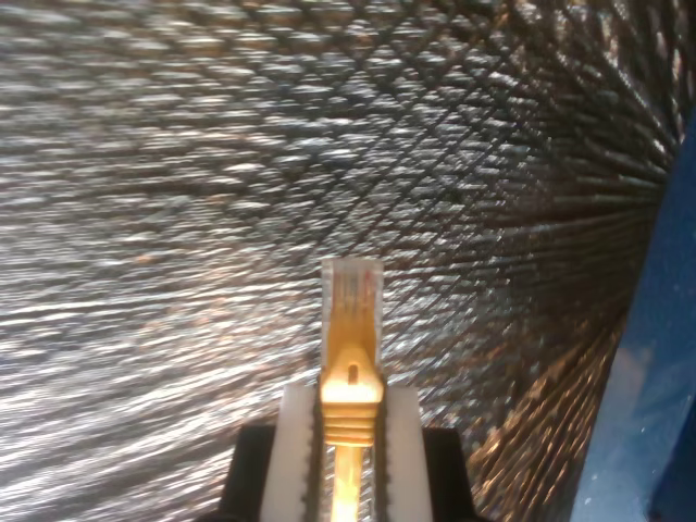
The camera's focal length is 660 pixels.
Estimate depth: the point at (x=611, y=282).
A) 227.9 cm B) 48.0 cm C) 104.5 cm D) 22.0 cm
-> D) 22.0 cm
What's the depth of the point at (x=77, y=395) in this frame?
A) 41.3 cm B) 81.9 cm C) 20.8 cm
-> C) 20.8 cm
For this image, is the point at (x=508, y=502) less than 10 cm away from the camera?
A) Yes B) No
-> B) No
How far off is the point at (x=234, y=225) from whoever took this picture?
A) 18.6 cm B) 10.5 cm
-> A) 18.6 cm
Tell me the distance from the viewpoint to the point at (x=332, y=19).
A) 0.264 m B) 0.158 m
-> B) 0.158 m
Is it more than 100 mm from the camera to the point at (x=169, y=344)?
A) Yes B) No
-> A) Yes
